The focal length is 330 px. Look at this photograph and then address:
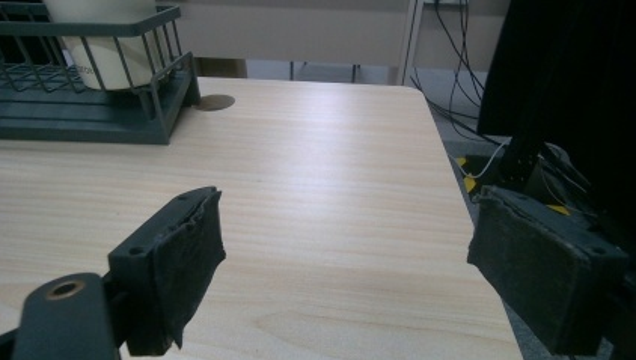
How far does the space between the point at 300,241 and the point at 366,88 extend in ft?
0.952

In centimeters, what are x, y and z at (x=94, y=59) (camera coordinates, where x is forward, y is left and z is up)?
(27.2, 18.7, 10.1)

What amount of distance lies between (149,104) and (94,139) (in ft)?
0.205

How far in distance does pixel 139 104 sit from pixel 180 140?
59mm

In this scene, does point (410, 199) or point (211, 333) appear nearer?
point (211, 333)

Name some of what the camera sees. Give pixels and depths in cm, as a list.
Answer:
- rack (91, 124): 30.8 cm

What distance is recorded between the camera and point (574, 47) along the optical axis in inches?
41.37

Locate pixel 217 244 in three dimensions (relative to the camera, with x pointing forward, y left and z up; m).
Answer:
(0.093, 0.028, -0.018)

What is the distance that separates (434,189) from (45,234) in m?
0.277

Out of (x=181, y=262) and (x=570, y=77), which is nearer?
(x=181, y=262)

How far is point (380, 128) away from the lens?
34.4 cm

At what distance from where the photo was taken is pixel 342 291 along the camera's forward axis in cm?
18.3

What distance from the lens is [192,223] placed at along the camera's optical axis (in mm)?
77

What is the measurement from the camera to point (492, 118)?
1.349 meters

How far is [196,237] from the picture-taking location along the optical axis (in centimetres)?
7.9

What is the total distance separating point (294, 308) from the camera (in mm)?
174

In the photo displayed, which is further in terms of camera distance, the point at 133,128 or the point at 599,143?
the point at 599,143

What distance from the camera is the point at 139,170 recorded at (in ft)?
0.898
